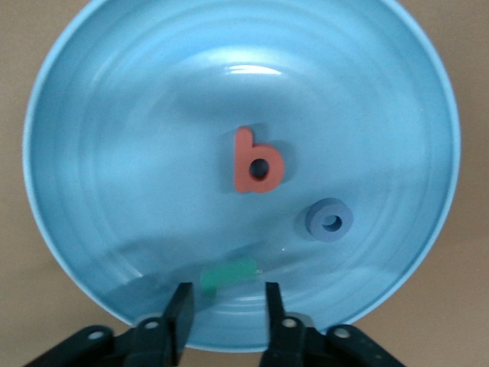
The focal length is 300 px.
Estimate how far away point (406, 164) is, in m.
0.15
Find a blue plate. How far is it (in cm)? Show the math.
Location: (115, 152)
Opposite edges: (24, 176), (457, 176)
Apparent size = 457 - 24 = 433 px
Physical size: about 19.3 cm
Depth = focal length * physical size / apparent size = 300 * 19.3 / 433 = 13.4 cm
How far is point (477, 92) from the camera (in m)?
0.15
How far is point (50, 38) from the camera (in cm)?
12.8
